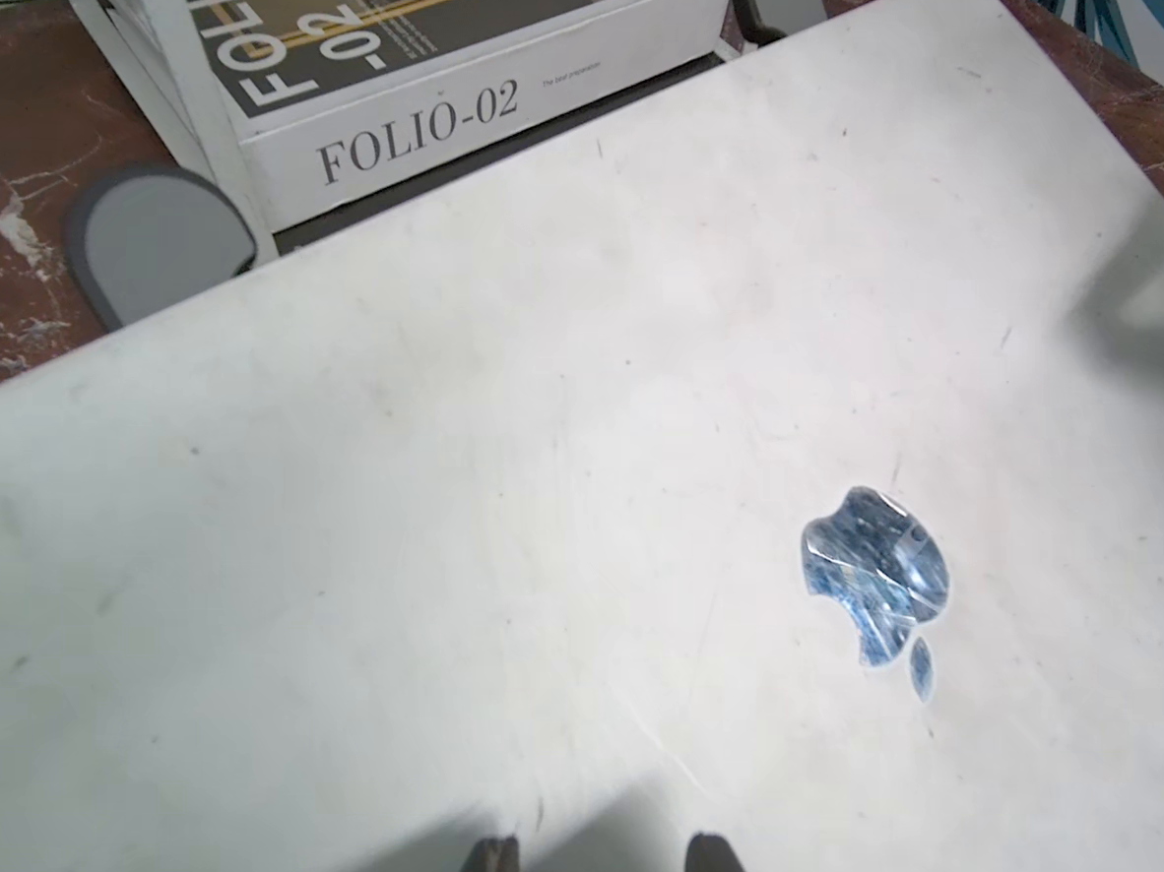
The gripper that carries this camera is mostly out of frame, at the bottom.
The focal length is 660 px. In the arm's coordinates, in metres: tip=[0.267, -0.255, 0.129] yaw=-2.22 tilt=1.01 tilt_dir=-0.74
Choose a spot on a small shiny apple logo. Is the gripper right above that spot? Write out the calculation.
Small shiny apple logo: pixel (874, 577)
Going straight down, the gripper lands at: (590, 866)
Gap right in the picture ≈ 0.059 m
Gap up in the picture ≈ 0.050 m
Picture right, in the arm's axes = (cos(yaw), sin(yaw)) = (cos(-2.22), sin(-2.22)) = (-0.605, -0.797)
Picture up, in the arm's axes = (-sin(yaw), cos(yaw)) = (0.797, -0.605)
Move = gap right · picture right + gap up · picture up = 0.059 · (-0.605, -0.797) + 0.050 · (0.797, -0.605) = (0.004, -0.077) m
Goal = tip + move = (0.267, -0.255) + (0.004, -0.077) = (0.271, -0.332) m
Distance to move = √(0.004² + (-0.077)²) = 0.077 m
Lined up (within 0.02 m)? 0.077 ≥ 0.02, so no
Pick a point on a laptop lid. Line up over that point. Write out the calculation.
Laptop lid: pixel (471, 516)
Going straight down, the gripper lands at: (590, 866)
Gap right in the picture ≈ -0.022 m
Gap up in the picture ≈ 0.049 m
Picture right, in the arm's axes = (cos(yaw), sin(yaw)) = (cos(-2.22), sin(-2.22)) = (-0.605, -0.797)
Picture up, in the arm's axes = (-sin(yaw), cos(yaw)) = (0.797, -0.605)
Move = gap right · picture right + gap up · picture up = -0.022 · (-0.605, -0.797) + 0.049 · (0.797, -0.605) = (0.052, -0.012) m
Goal = tip + move = (0.267, -0.255) + (0.052, -0.012) = (0.319, -0.267) m
Distance to move = √(0.052² + (-0.012)²) = 0.053 m
Already lined up (within 0.02 m)? 0.053 ≥ 0.02, so no
